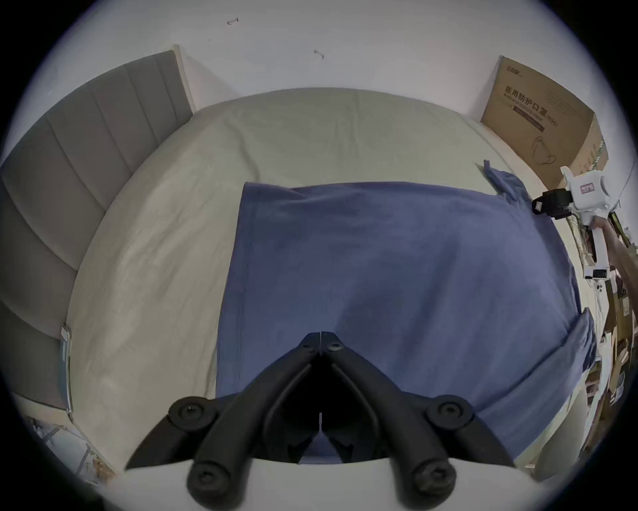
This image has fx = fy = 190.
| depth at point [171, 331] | 136 mm |
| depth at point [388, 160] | 266 mm |
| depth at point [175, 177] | 267 mm |
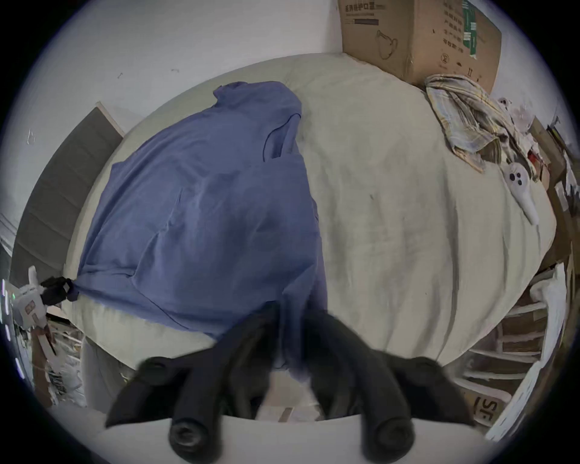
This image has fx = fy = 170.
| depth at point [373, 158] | 185 mm |
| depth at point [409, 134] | 198 mm |
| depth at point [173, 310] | 160 mm |
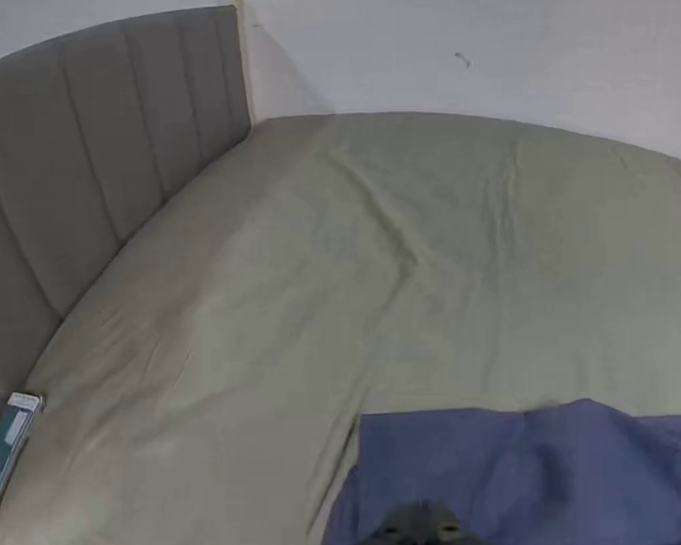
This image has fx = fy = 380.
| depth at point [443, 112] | 997 mm |
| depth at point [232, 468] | 253 mm |
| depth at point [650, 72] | 754 mm |
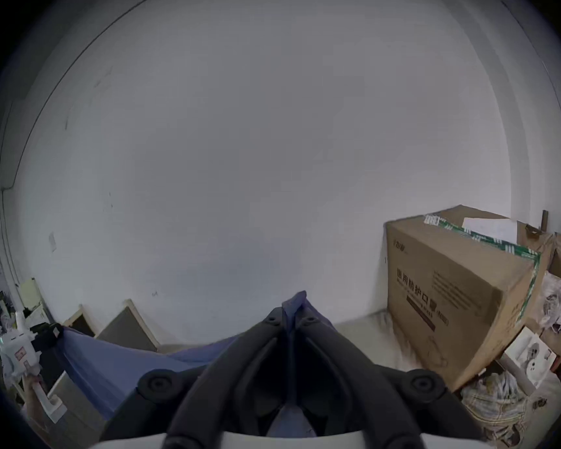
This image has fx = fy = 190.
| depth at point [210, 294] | 840 mm |
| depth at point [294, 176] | 719 mm |
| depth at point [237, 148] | 697 mm |
